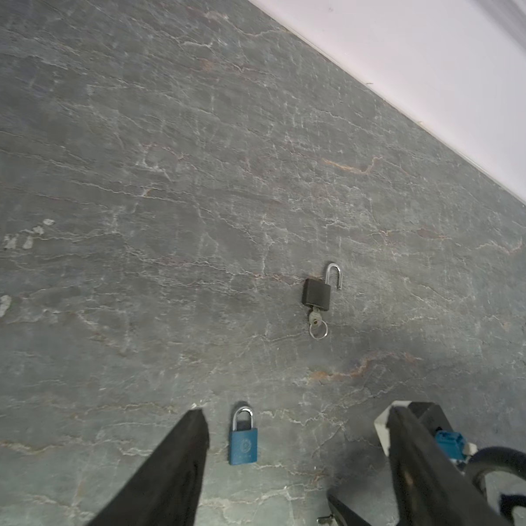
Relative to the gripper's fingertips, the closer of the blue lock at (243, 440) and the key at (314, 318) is the blue lock.
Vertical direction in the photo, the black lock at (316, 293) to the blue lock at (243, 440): down.
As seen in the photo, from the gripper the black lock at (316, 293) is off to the right.
